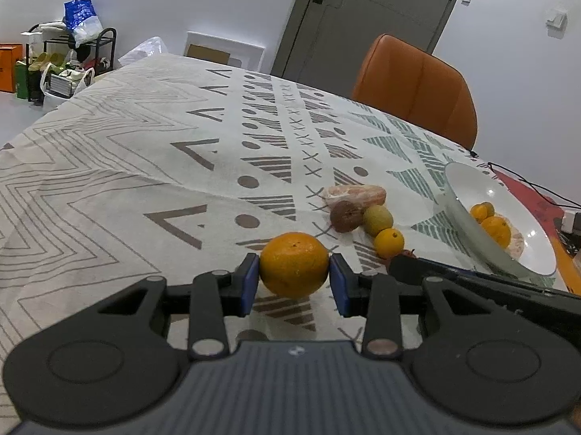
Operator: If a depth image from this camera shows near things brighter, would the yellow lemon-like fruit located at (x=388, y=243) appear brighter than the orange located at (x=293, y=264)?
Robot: no
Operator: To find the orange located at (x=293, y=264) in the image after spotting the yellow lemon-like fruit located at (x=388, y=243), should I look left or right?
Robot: left
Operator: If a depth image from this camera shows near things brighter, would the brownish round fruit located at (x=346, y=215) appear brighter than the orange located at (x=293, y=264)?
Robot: no
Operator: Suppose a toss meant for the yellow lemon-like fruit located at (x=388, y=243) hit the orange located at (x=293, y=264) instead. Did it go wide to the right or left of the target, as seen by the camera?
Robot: left
